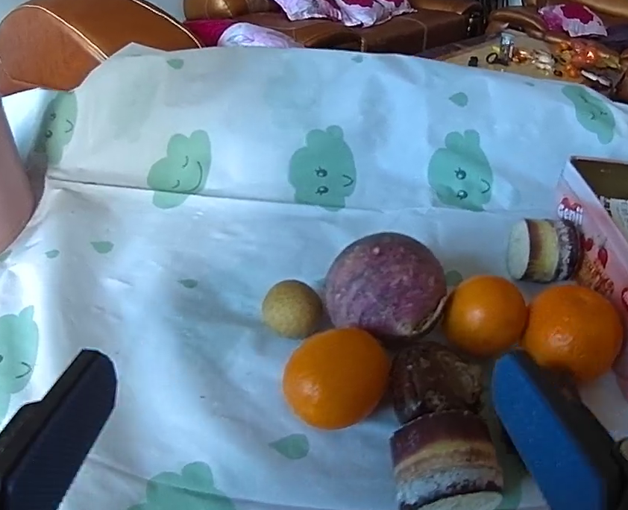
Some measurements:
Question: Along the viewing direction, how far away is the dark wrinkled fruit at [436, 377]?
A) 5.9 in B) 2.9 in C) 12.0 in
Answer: A

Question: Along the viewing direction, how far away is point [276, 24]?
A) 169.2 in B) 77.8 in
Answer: B

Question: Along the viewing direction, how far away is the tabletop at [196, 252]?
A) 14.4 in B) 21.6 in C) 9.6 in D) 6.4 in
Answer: C

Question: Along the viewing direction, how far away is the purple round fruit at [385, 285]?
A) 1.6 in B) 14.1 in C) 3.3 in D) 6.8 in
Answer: D

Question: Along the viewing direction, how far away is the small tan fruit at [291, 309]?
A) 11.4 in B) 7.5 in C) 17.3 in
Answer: B

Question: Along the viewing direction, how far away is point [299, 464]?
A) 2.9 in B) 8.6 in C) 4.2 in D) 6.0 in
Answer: D

